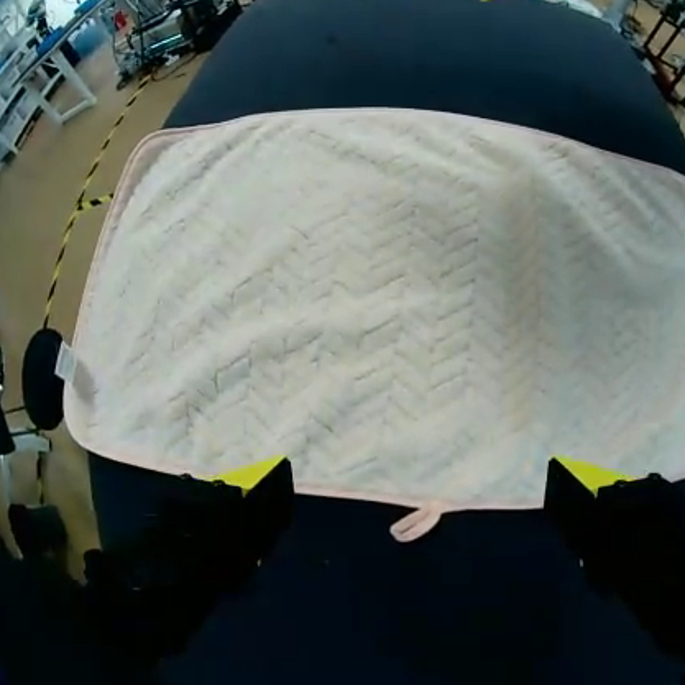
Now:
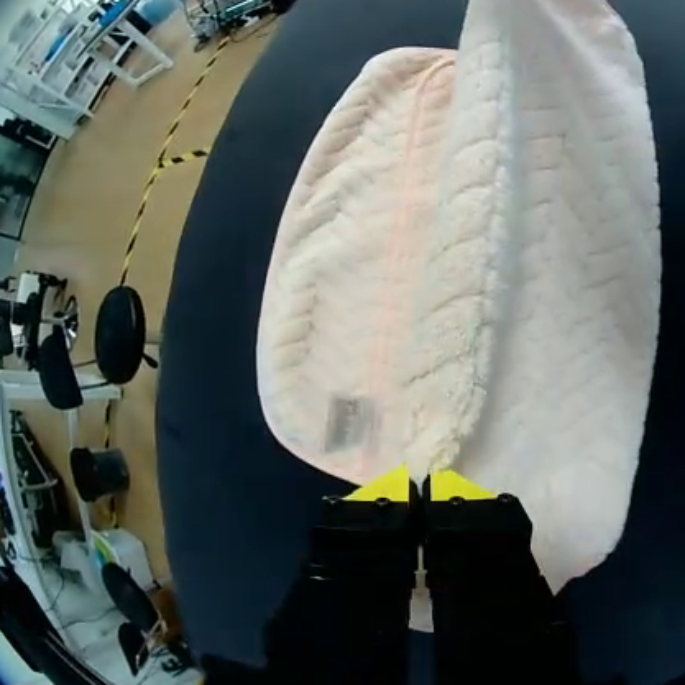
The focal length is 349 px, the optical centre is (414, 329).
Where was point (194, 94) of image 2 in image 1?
[113, 135]
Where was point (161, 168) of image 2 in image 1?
[80, 210]
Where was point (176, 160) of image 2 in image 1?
[94, 202]
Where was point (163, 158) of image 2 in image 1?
[82, 200]
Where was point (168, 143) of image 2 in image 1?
[87, 185]
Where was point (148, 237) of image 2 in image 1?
[66, 282]
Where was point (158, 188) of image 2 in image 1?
[76, 231]
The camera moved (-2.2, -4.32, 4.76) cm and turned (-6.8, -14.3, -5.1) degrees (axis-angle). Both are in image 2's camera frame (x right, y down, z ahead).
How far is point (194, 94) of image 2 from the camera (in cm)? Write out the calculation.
Match in image 1: (113, 135)
Lens distortion: too large to triangulate
Depth ≈ 123.3 cm
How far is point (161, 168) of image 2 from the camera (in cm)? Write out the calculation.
Match in image 1: (80, 210)
Lens distortion: too large to triangulate
Depth ≈ 119.6 cm
